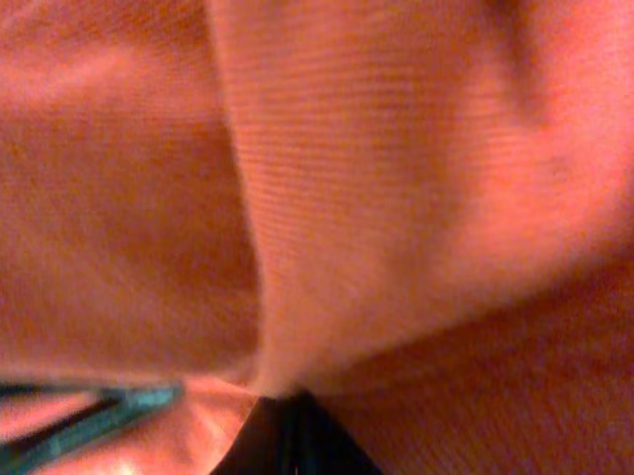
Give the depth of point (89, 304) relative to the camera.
Roughly 10.0 cm.

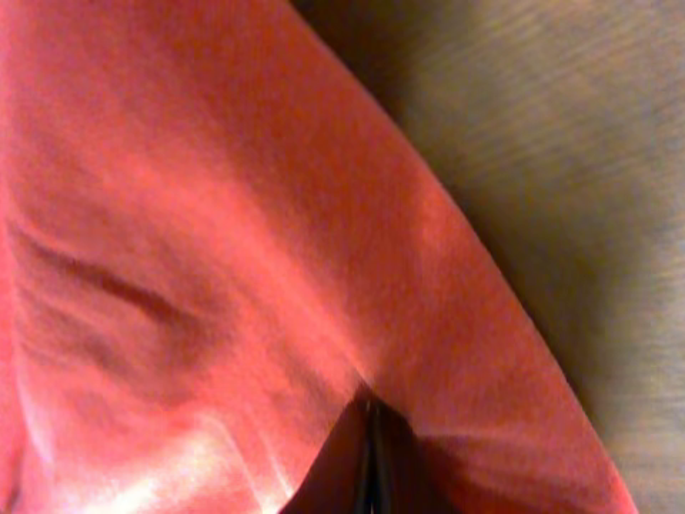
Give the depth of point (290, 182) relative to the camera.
Roughly 8.7 cm.

